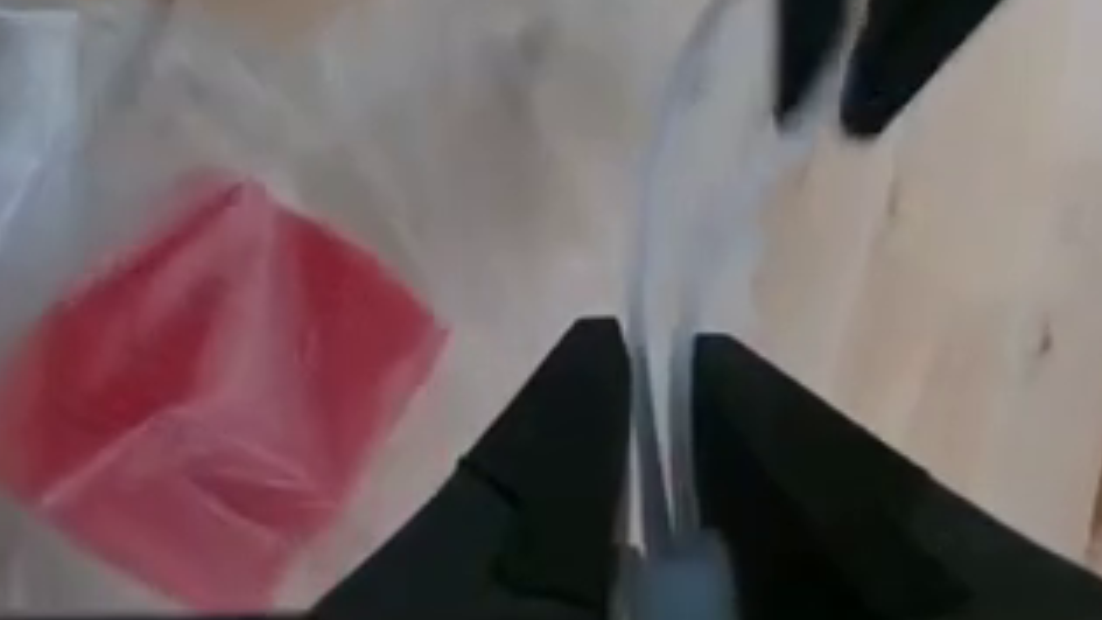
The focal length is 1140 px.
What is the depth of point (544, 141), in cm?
23.0
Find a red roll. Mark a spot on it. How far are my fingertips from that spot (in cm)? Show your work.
Where the fingertips would meet: pixel (664, 375), depth ≈ 10.9 cm
Red roll: pixel (201, 387), depth ≈ 18.8 cm
Forward = object depth − fingertip depth = 18.8 − 10.9 = 7.9 cm
Right of the fingertips ≈ -6.9 cm
Down from the fingertips ≈ 1.6 cm
Distance = √(forward² + right² + down²) = √(7.9² + (-6.9)² + 1.6²) = 10.6 cm
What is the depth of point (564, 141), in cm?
23.2
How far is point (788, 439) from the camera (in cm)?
8.2
